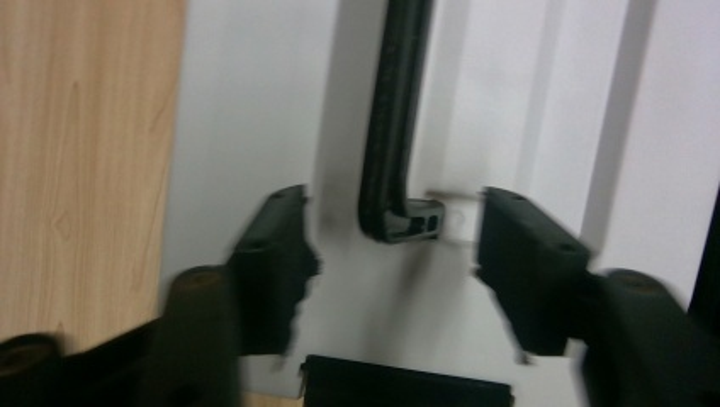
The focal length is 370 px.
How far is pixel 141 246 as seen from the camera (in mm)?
270

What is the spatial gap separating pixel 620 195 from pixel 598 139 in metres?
0.019

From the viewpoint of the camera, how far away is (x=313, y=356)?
12.1 cm

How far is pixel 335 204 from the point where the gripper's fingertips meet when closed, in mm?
19

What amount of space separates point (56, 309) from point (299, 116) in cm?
28.6

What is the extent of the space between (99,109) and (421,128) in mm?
253

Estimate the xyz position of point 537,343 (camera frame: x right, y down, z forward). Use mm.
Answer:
(36, 28, 74)

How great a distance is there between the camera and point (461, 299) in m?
0.120

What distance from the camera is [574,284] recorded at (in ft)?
0.228

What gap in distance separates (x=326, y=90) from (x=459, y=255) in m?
0.067

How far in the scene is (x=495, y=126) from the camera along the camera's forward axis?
0.118 meters

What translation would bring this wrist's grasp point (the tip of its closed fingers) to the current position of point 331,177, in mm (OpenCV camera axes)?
(-19, -16, 3)

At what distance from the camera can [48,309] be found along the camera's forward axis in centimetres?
27.6

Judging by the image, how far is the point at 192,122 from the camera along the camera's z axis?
115 mm

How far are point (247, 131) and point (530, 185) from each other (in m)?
0.092

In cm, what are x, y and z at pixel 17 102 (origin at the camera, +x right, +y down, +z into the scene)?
(-24.3, -7.2, 26.0)

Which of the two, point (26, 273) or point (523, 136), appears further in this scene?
point (26, 273)

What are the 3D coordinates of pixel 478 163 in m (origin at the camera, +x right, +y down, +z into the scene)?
(0.038, -0.013, 0.118)

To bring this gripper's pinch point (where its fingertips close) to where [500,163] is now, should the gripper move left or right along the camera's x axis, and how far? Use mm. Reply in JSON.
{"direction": "right", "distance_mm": 35}

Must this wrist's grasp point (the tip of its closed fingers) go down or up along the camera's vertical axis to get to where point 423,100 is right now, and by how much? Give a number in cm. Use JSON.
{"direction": "up", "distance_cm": 4.0}

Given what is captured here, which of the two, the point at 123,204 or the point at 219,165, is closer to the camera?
the point at 219,165

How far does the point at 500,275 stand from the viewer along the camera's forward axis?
0.086 meters

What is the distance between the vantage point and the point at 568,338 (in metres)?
0.073
